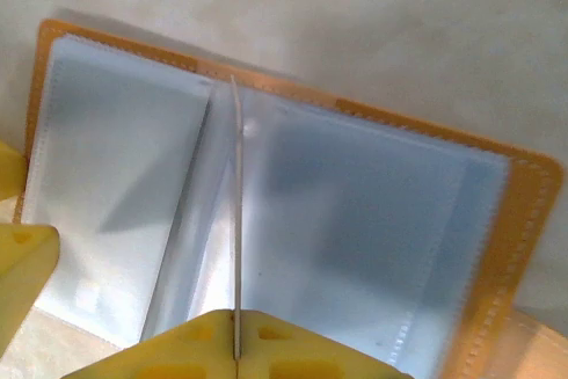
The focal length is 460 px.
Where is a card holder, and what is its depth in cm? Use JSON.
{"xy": [393, 226], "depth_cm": 12.8}
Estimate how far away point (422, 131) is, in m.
0.123
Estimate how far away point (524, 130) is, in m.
0.115
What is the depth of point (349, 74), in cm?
12.8
